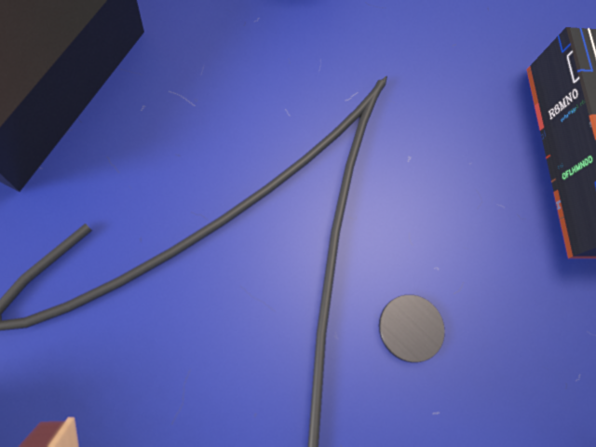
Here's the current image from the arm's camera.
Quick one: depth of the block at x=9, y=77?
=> That's 149 mm.
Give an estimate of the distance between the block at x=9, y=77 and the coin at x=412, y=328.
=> That's roughly 156 mm.
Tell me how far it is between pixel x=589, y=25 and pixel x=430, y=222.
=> Roughly 137 mm.
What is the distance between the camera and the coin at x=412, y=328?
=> I'd estimate 170 mm.
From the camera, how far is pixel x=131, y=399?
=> Its depth is about 152 mm.
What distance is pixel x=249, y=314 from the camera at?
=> I'd estimate 166 mm.
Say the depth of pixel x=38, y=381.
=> Pixel x=38, y=381 sits about 150 mm away.
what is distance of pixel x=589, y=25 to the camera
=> That's 232 mm.
